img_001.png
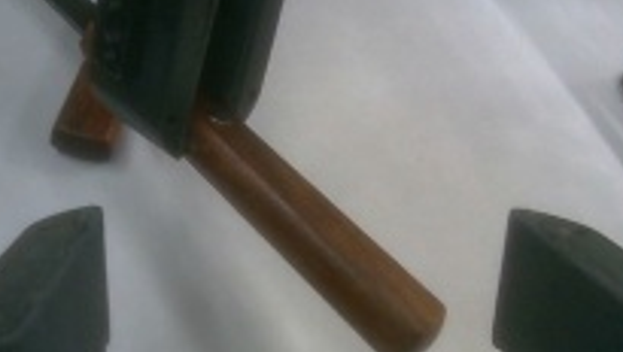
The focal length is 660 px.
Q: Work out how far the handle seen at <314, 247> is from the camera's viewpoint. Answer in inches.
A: 4.9 inches.
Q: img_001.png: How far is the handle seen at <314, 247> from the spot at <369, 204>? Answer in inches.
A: 2.8 inches.
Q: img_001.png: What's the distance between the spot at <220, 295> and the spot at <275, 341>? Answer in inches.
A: 0.7 inches.
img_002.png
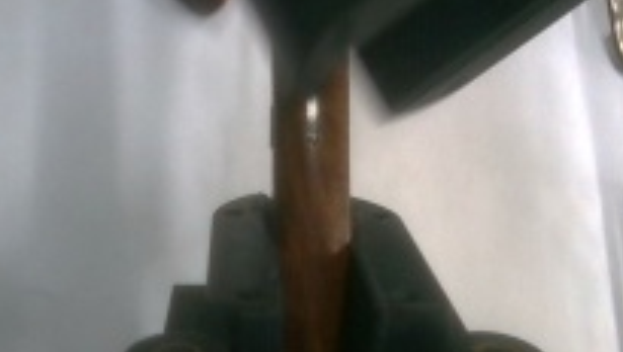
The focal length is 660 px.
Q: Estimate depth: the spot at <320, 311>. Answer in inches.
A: 3.2 inches.
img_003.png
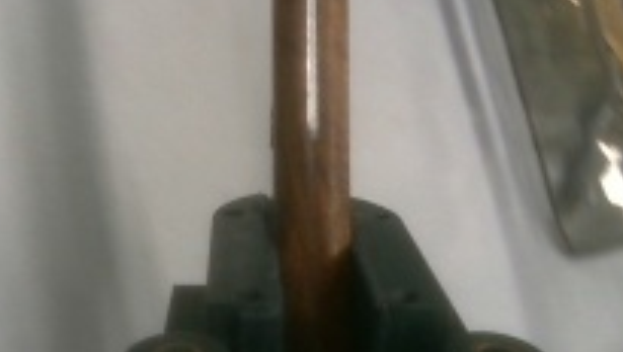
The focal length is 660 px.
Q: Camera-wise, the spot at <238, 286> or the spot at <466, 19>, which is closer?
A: The spot at <238, 286>.
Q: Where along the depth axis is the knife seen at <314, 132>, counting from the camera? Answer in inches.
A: 3.3 inches.
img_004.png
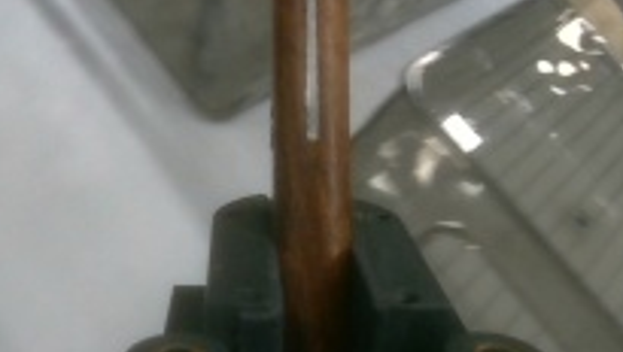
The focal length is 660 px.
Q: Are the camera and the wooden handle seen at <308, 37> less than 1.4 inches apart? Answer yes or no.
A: No.
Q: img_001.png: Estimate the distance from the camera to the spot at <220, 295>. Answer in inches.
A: 6.4 inches.
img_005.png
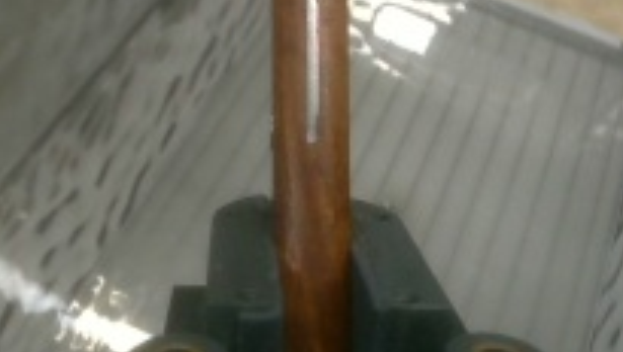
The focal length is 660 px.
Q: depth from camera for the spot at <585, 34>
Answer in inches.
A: 11.6 inches.
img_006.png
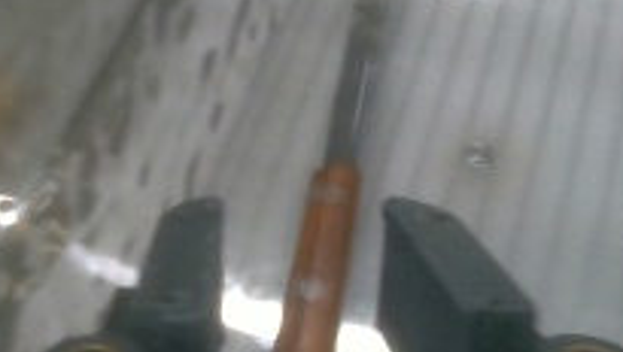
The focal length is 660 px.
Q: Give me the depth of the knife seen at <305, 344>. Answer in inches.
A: 6.7 inches.
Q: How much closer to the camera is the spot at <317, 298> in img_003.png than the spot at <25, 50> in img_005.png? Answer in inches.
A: 3.8 inches.
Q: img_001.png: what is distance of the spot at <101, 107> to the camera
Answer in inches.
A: 6.8 inches.
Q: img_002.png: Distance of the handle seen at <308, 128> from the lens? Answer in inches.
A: 3.2 inches.
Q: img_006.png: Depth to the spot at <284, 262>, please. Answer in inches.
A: 7.4 inches.
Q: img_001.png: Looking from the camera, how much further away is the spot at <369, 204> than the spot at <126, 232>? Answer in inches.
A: 1.1 inches.
